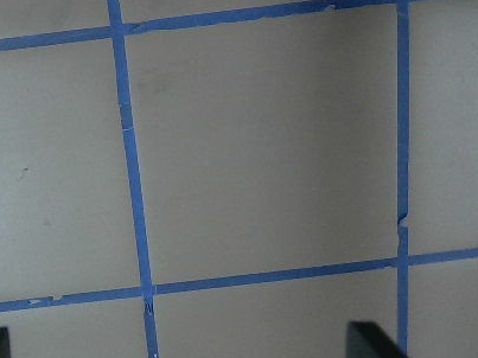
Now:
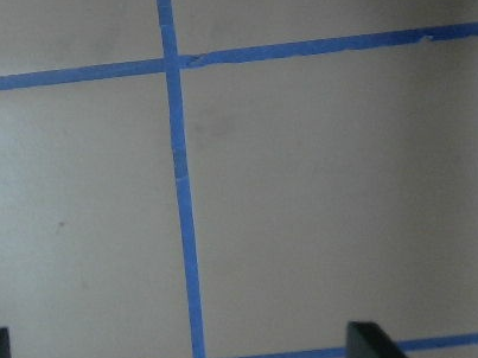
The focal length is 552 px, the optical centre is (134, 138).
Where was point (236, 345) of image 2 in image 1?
[178, 273]
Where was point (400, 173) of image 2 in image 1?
[312, 123]
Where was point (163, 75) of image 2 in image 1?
[109, 40]
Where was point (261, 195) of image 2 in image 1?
[195, 142]
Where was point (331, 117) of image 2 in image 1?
[252, 76]
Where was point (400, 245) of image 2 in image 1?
[314, 185]
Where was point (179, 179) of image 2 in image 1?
[126, 129]
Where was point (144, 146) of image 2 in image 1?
[95, 101]
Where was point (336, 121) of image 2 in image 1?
[256, 79]
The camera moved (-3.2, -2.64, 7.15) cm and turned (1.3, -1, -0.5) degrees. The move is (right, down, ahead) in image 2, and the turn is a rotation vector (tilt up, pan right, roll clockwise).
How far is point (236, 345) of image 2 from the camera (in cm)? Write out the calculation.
In image 1: (178, 273)
Lens distortion: small
Without the rotation = (178, 273) rotated by (-1.3, 1, 0.5) degrees = (187, 287)
Shift in y = 287 - 345 = -58 px
Pixels from centre = 287 - 138 = 149 px
Depth = (focal length * move down - pixels from centre * move ahead) / shift = (552 * (-2.64) - 149 * 7.15) / (-58) = (-1457.28 - 1065.35) / (-58) = -2522.63 / (-58) = 43.5 cm
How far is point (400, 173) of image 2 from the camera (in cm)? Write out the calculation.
In image 1: (312, 123)
Lens distortion: small
Without the rotation = (312, 123) rotated by (-1.3, 1, 0.5) degrees = (323, 137)
Shift in x = 323 - 400 = -77 px
Pixels from centre = 323 - 134 = 189 px
Depth = (focal length * move right - pixels from centre * move ahead) / shift = (552 * (-3.2) - 189 * 7.15) / (-77) = (-1766.4 - 1351.35) / (-77) = -3117.75 / (-77) = 40.5 cm
